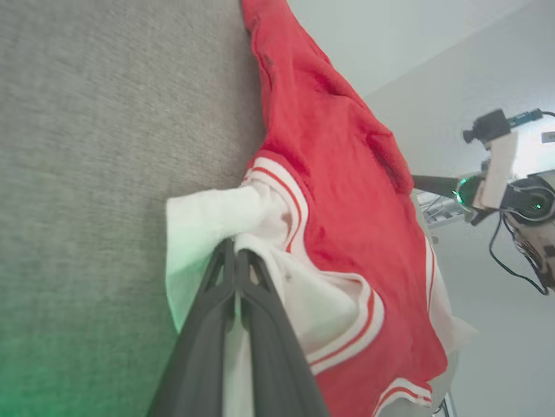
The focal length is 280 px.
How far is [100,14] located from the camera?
0.117 m

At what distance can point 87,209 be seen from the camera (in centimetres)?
8.9

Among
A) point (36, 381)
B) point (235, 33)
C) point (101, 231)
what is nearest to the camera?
point (36, 381)

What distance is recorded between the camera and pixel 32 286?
73 mm

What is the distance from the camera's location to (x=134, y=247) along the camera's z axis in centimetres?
9.9

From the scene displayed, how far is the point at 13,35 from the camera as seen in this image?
85 mm

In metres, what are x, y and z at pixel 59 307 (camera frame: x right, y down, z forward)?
(-0.066, 0.030, 0.078)

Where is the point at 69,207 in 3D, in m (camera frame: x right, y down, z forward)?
(-0.068, 0.000, 0.085)

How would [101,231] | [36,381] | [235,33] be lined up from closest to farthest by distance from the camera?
[36,381], [101,231], [235,33]

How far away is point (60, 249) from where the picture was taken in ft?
0.265

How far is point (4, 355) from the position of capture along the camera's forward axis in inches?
2.57

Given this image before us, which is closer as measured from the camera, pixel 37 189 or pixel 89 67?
pixel 37 189

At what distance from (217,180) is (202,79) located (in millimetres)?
63

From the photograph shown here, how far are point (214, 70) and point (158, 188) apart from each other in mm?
94

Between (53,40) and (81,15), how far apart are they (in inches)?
0.89

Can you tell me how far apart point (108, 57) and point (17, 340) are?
11.2cm

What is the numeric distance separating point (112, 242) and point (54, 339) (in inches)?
1.30

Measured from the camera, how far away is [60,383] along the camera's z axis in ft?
0.243

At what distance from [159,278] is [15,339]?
0.150 feet

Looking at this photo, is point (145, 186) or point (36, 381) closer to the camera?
point (36, 381)

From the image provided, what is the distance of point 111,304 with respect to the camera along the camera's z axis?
0.089 meters

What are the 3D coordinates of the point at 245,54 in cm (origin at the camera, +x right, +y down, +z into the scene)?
(-2.3, -11.3, 20.3)

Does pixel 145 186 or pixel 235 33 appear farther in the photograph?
pixel 235 33
